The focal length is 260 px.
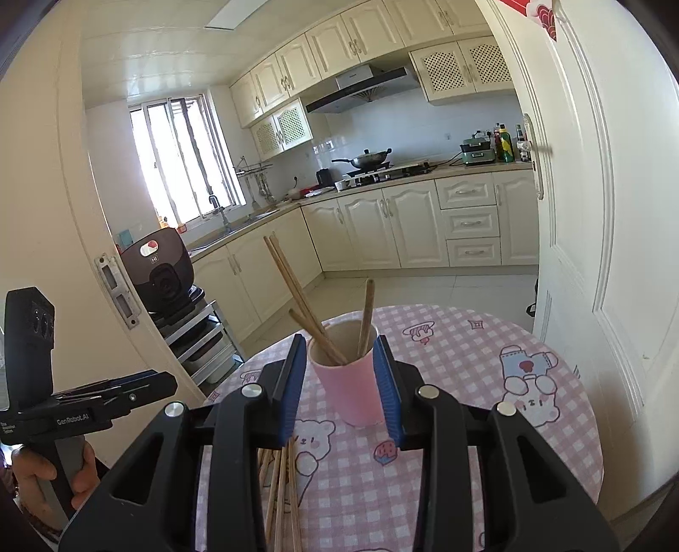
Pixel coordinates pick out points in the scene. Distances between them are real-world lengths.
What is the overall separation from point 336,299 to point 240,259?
32.06 inches

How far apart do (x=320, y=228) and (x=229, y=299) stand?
1041 mm

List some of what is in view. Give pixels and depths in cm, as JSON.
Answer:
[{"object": "cup", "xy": [354, 382], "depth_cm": 24.4}, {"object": "metal rack", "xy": [200, 340], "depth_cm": 89.3}, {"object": "black appliance", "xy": [161, 268], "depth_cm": 76.8}]

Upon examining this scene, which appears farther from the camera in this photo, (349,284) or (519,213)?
(349,284)

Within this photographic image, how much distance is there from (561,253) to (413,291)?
138.1 cm

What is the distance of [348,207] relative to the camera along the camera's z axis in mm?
2059

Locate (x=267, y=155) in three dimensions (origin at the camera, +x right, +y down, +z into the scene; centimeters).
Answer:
(-75.1, -128.9, 252.3)

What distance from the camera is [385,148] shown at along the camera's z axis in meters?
2.15

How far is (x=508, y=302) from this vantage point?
136.1 cm

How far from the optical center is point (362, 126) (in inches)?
84.37

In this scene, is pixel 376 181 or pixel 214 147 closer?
pixel 376 181

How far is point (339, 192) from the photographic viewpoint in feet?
6.73

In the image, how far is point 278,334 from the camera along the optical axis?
1.89 m

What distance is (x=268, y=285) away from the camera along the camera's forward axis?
1994mm

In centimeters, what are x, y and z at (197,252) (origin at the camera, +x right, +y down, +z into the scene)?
(-93.6, -16.4, 157.5)

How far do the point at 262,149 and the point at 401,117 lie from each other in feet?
4.85

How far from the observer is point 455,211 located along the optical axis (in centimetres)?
163.3
